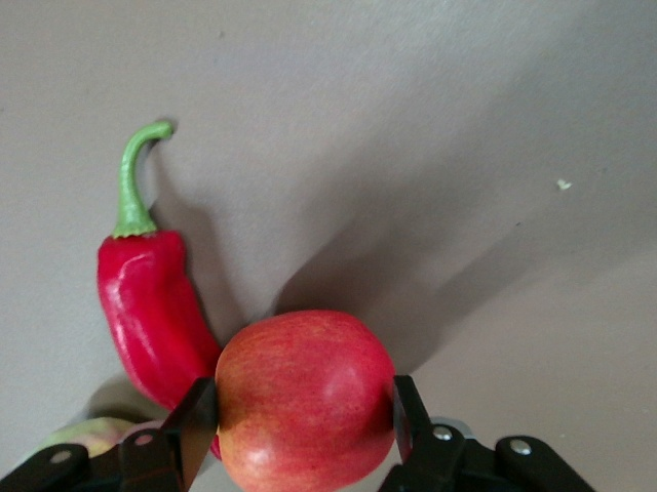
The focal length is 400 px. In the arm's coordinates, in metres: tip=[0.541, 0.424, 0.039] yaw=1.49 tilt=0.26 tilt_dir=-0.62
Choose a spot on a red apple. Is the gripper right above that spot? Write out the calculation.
Red apple: at (305, 397)
Spot straight below the gripper: (304, 391)
Offset right in the picture ≈ 0.005 m
Offset up in the picture ≈ 0.015 m
Picture right, in the arm's axes = (cos(yaw), sin(yaw)) = (cos(1.49), sin(1.49)) = (0.081, 0.997)
Picture up, in the arm's axes = (-sin(yaw), cos(yaw)) = (-0.997, 0.081)
Move = offset right × picture right + offset up × picture up = 0.005 × (0.081, 0.997) + 0.015 × (-0.997, 0.081) = (-0.015, 0.006) m
New position = tip + move = (0.541, 0.424) + (-0.015, 0.006) = (0.526, 0.430) m
Distance to move = √((-0.015)² + 0.006²) = 0.016 m
Lined up (within 0.02 m)? 0.016 < 0.02, so yes
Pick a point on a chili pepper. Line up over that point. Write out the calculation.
Chili pepper: at (149, 308)
Spot straight below the gripper: (304, 391)
Offset right in the picture ≈ -0.064 m
Offset up in the picture ≈ 0.034 m
Picture right, in the arm's axes = (cos(yaw), sin(yaw)) = (cos(1.49), sin(1.49)) = (0.081, 0.997)
Picture up, in the arm's axes = (-sin(yaw), cos(yaw)) = (-0.997, 0.081)
Move = offset right × picture right + offset up × picture up = -0.064 × (0.081, 0.997) + 0.034 × (-0.997, 0.081) = (-0.039, -0.061) m
New position = tip + move = (0.541, 0.424) + (-0.039, -0.061) = (0.502, 0.363) m
Distance to move = √((-0.039)² + (-0.061)²) = 0.072 m
Lined up before moving (within 0.02 m)? 0.072 ≥ 0.02, so no
